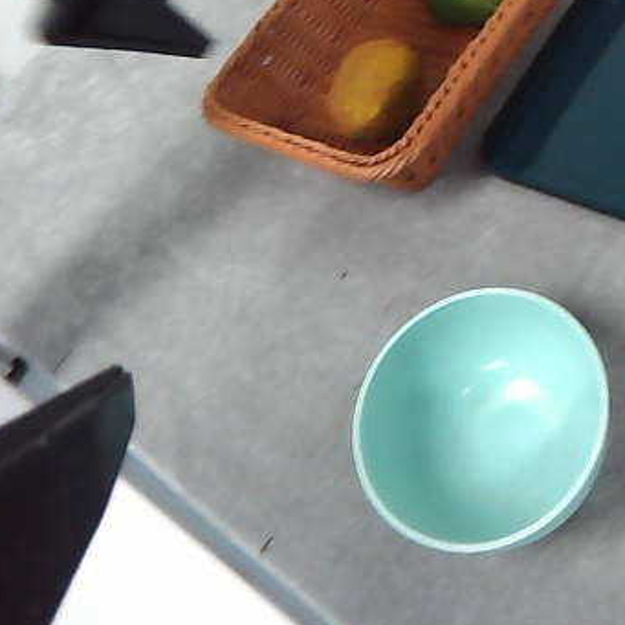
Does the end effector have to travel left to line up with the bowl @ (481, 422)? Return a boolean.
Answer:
false
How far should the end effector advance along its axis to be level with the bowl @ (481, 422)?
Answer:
0.245 m
